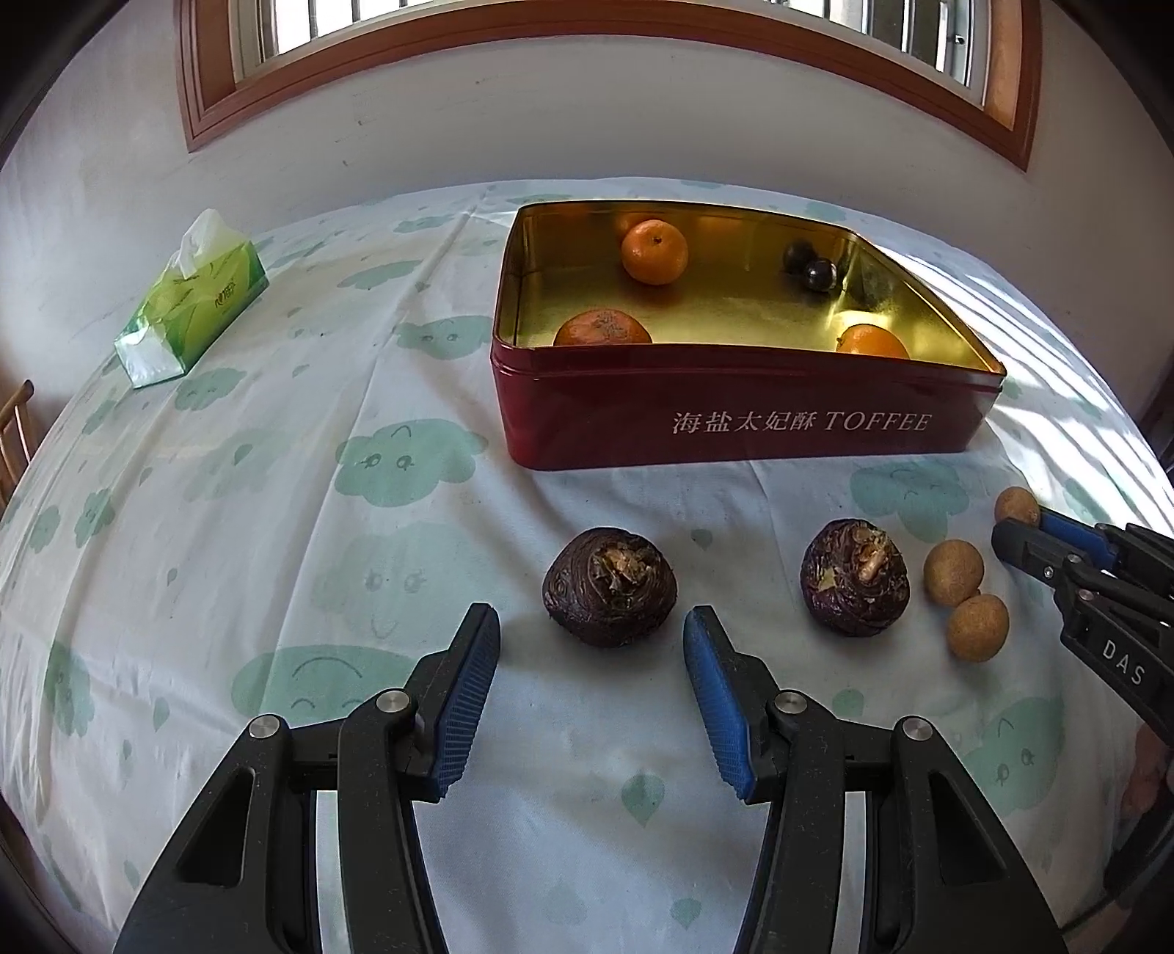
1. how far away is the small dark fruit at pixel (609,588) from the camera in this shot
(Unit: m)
0.115 metres.
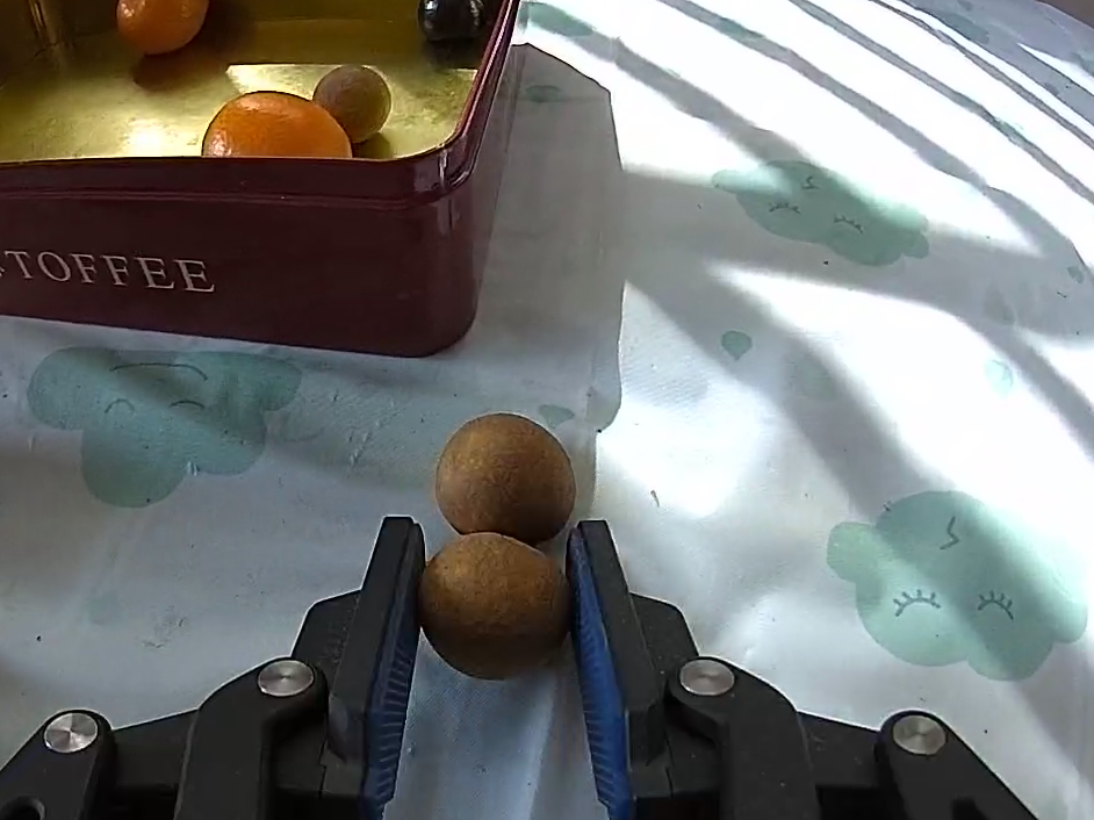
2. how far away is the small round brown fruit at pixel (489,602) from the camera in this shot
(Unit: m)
0.102 metres.
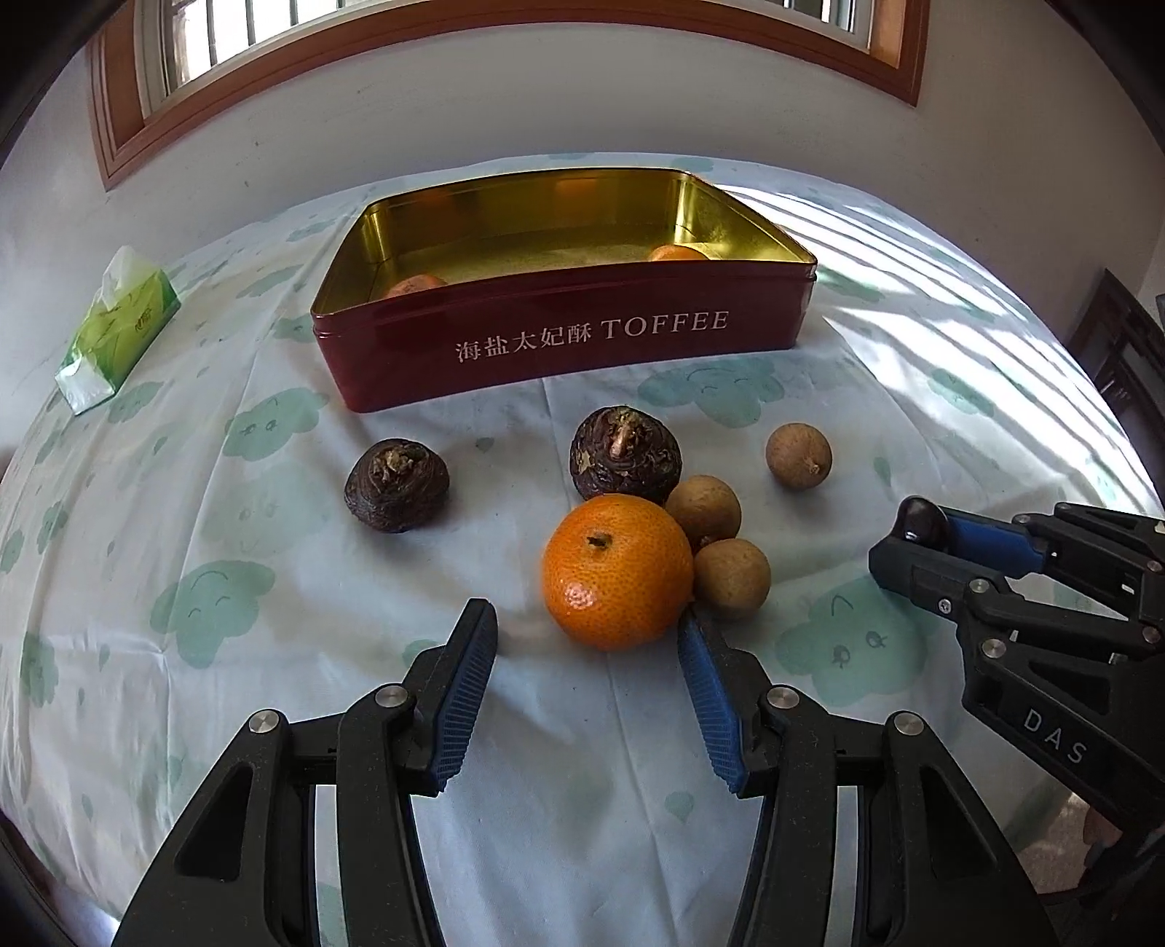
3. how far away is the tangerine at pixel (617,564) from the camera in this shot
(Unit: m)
0.103 metres.
